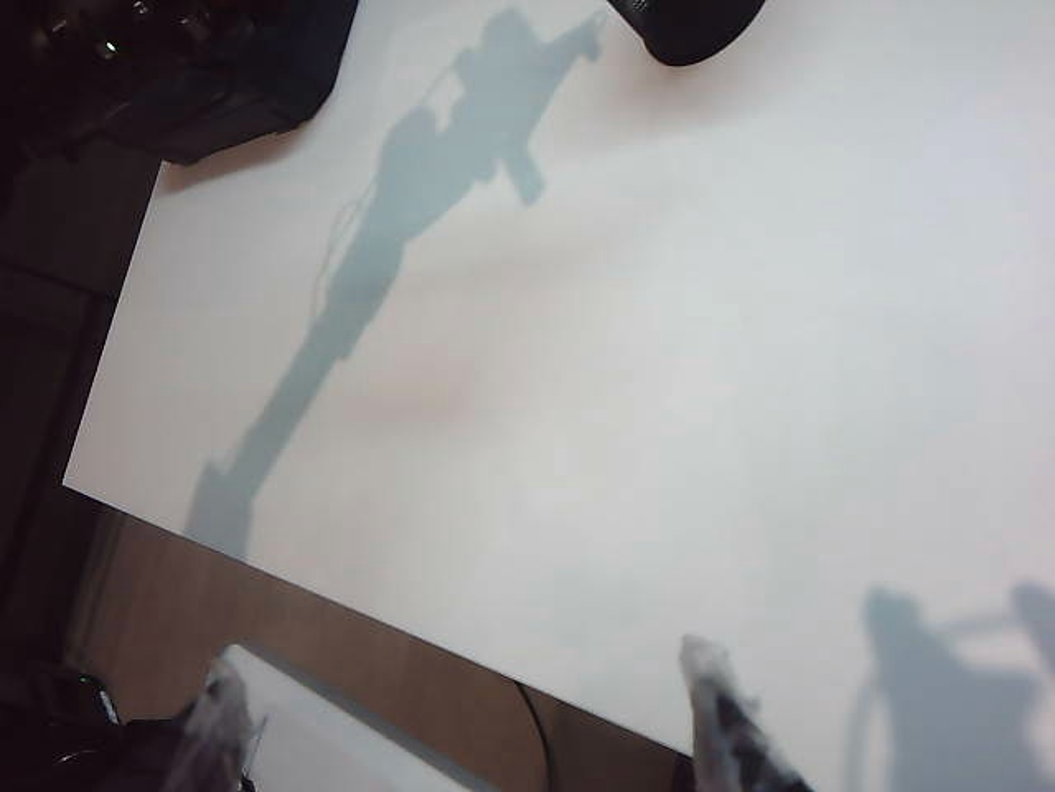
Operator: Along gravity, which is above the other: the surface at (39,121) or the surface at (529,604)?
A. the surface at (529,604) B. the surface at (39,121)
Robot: B.
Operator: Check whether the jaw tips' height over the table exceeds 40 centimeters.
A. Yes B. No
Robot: B.
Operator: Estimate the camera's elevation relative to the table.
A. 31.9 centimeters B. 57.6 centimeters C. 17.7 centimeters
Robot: A.
